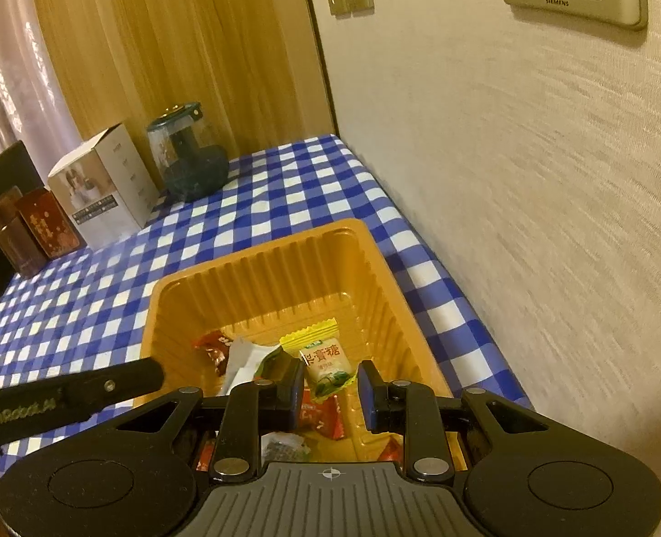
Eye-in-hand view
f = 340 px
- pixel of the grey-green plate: no grey-green plate in this image
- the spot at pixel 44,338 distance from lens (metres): 0.393
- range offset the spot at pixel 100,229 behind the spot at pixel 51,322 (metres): 0.108
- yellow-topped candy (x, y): 323,359
